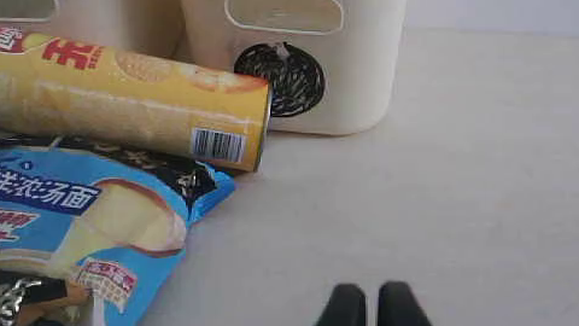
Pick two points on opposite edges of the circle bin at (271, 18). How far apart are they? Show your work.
Real size ≈ 15.8 cm
Edges: (186, 18), (403, 18)
Size in pixels = 403 − 186 = 217 px
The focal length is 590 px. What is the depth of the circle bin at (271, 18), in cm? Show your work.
Depth = focal length × real size ÷ size in pixels = 590 × 15.8 ÷ 217 = 43.0 cm
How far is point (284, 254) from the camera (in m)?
0.365
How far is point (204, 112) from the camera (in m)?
0.387
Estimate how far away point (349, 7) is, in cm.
40.7
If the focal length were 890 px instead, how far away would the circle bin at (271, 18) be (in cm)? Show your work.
Depth = focal length × real size ÷ size in pixels = 890 × 15.8 ÷ 217 = 64.8 cm
